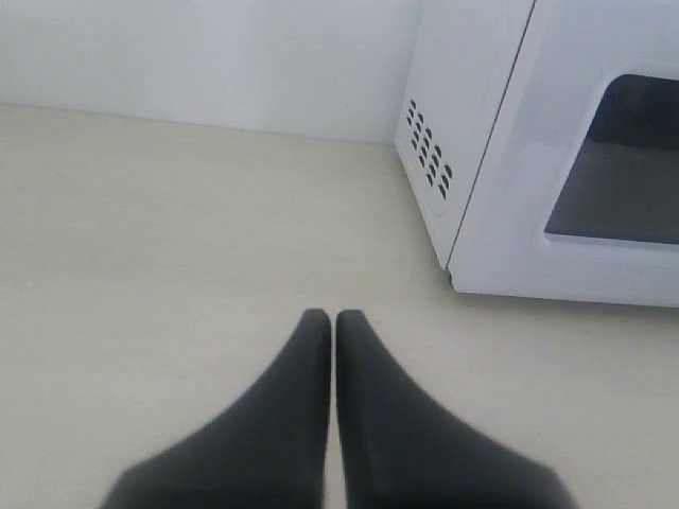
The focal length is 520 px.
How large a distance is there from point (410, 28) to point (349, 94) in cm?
10.4

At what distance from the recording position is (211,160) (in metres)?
0.601

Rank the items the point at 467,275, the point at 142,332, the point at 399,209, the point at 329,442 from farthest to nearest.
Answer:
the point at 399,209 > the point at 467,275 > the point at 142,332 > the point at 329,442

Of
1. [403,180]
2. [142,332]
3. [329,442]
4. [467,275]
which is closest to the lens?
[329,442]

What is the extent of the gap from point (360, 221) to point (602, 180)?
0.230 metres

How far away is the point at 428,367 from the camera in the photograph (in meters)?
0.371

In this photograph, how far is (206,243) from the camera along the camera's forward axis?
1.521 ft

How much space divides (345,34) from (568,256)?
0.360 meters

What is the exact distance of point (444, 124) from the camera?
473 millimetres

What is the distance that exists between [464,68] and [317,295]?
8.77 inches

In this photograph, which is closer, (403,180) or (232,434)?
(232,434)

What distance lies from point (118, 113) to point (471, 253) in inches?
18.78

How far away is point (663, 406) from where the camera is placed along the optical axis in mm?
369

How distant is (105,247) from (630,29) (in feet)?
1.345

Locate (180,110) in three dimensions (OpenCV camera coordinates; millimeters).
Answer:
(-194, -149, 651)

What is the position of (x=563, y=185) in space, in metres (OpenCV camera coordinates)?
(0.159, -0.032, 0.370)

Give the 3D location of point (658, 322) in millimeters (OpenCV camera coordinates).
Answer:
(274, 79, 450)

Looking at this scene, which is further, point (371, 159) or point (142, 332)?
point (371, 159)

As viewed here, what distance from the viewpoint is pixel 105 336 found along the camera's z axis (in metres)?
0.358

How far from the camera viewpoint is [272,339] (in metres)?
0.374

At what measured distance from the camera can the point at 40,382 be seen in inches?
12.64

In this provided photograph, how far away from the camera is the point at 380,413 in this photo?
0.072m

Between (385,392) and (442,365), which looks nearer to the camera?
(385,392)
